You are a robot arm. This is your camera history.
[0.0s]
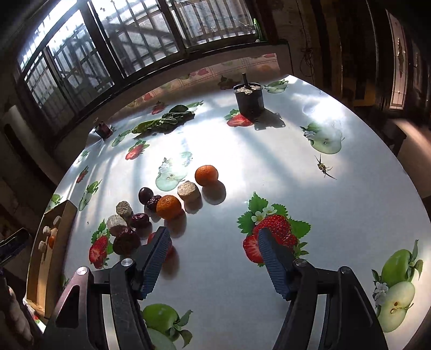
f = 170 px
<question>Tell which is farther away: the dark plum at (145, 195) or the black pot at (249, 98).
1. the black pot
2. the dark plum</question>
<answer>1</answer>
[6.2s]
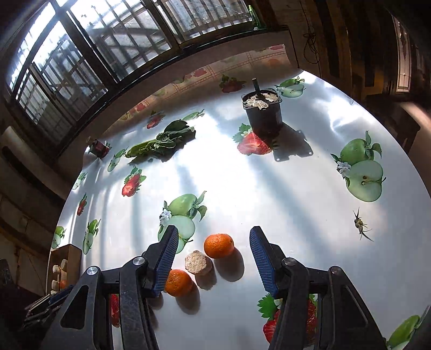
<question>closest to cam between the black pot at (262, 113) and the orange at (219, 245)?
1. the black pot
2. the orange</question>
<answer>2</answer>
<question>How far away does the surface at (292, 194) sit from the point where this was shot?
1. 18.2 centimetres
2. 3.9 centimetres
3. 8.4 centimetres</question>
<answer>1</answer>
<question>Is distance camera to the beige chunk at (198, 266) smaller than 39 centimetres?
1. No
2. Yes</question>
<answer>2</answer>
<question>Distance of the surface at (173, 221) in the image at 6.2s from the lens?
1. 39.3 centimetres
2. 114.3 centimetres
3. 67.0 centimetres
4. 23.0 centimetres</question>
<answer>4</answer>
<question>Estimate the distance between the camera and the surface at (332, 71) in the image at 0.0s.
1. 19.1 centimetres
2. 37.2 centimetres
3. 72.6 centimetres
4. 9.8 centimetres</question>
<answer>3</answer>
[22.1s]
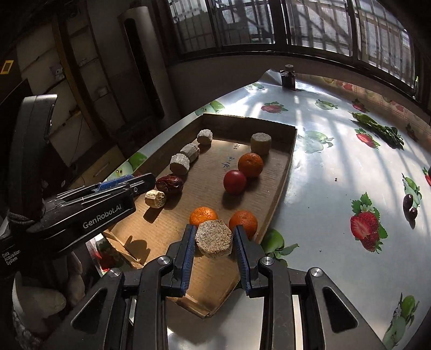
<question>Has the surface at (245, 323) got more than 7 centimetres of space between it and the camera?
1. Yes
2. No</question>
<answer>1</answer>
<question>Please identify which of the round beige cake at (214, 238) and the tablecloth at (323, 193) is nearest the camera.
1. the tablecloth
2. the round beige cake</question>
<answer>2</answer>
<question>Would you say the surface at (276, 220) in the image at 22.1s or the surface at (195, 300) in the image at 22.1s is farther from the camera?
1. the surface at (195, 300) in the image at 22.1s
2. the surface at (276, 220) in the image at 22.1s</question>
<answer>2</answer>
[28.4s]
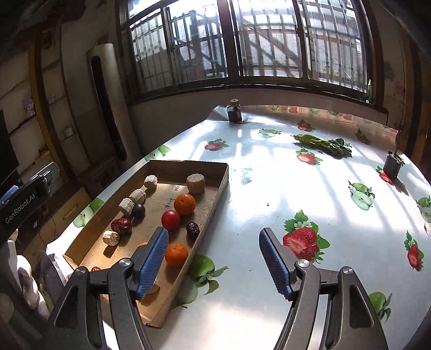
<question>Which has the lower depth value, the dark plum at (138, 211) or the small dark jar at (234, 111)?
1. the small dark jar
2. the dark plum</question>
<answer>2</answer>
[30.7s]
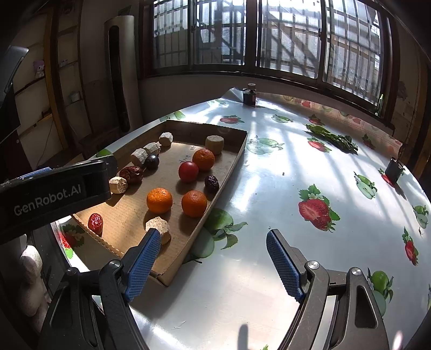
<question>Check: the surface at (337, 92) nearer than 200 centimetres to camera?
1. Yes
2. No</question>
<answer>1</answer>
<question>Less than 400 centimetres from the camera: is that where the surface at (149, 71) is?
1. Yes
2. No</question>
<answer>1</answer>
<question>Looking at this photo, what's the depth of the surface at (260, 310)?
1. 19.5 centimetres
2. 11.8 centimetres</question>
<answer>2</answer>
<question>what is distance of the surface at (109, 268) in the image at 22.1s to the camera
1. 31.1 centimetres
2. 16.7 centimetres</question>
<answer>2</answer>
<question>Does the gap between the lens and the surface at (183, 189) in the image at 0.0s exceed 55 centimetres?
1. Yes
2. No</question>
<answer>2</answer>
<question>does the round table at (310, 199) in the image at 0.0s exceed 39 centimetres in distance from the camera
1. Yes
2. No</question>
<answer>2</answer>
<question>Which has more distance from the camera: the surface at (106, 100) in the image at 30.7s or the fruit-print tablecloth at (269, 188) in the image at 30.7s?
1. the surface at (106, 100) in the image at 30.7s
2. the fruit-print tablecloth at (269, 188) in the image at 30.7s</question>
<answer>1</answer>
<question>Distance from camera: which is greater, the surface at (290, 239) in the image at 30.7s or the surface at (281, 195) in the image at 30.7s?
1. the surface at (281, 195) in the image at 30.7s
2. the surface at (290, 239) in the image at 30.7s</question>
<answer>1</answer>
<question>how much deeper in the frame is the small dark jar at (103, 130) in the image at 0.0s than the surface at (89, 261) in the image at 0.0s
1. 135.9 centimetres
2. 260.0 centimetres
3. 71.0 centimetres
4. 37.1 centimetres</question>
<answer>4</answer>
